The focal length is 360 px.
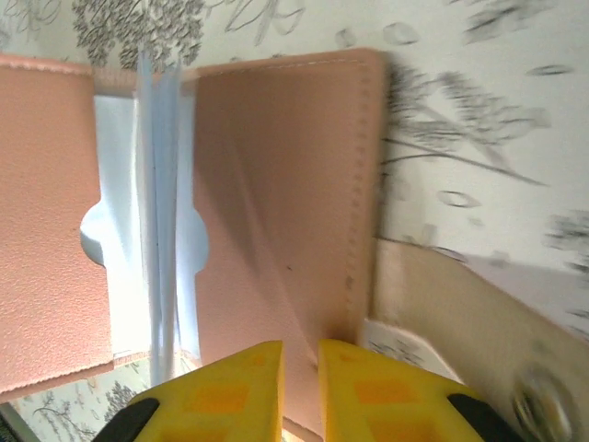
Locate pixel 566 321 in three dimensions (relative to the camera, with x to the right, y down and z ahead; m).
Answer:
(0.051, 0.019, 0.067)

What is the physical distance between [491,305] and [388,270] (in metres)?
0.023

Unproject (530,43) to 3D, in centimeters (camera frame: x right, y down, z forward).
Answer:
(4.2, -3.2, 6.3)

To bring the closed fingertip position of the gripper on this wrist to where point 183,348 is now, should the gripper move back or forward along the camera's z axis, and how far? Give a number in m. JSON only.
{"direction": "forward", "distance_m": 0.040}

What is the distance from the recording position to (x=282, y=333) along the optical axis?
10.4 centimetres

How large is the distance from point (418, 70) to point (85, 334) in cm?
12.3

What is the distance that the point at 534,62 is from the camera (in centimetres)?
6.3

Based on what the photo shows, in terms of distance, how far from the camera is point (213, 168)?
0.356 ft

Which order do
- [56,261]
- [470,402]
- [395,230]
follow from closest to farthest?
1. [470,402]
2. [395,230]
3. [56,261]

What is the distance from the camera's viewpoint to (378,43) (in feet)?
0.258

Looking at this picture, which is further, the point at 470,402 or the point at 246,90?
the point at 246,90

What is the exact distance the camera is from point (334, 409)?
0.062 m

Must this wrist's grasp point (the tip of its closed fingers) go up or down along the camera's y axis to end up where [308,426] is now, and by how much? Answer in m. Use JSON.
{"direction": "down", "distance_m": 0.025}

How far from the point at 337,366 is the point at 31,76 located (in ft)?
0.355

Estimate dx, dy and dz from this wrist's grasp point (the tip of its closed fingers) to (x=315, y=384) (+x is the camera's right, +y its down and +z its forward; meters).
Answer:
(0.004, 0.010, 0.007)

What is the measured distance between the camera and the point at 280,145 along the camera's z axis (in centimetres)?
9.3

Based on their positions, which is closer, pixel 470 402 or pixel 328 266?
pixel 470 402

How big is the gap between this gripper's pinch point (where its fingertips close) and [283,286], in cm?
1.9

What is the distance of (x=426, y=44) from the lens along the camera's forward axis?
0.240 ft

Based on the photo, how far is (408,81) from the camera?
0.077 meters

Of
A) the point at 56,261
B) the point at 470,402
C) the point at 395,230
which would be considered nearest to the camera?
the point at 470,402

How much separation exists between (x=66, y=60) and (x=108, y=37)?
3.8cm

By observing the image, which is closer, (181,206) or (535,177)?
(535,177)

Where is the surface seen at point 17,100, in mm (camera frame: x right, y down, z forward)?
(-75, -32, 95)

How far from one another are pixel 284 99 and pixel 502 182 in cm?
5.3

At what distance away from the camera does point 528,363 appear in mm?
71
